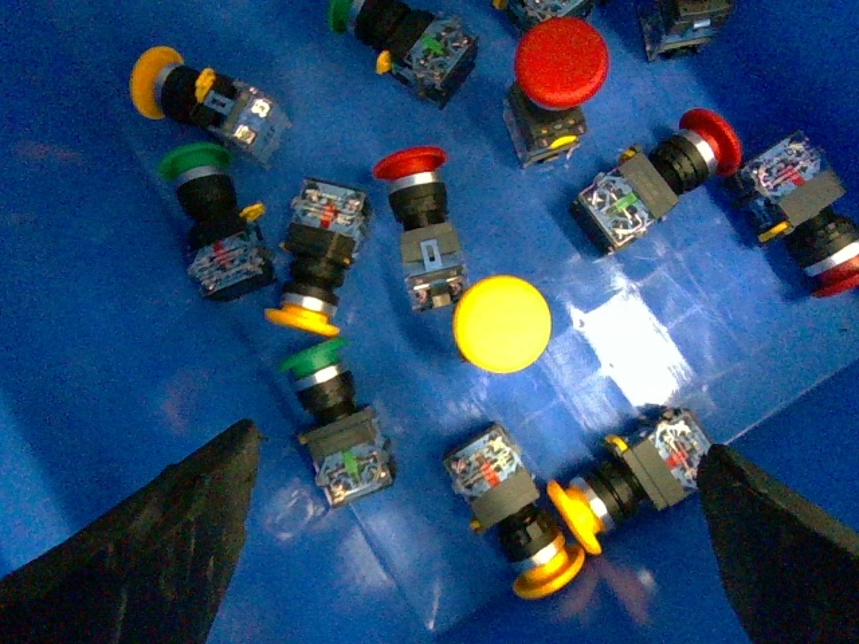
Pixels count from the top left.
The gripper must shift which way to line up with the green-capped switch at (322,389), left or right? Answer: left
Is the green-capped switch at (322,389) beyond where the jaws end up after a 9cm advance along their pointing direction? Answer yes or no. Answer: Yes
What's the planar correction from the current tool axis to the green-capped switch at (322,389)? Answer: Left: 5.9cm, down: 8.6cm
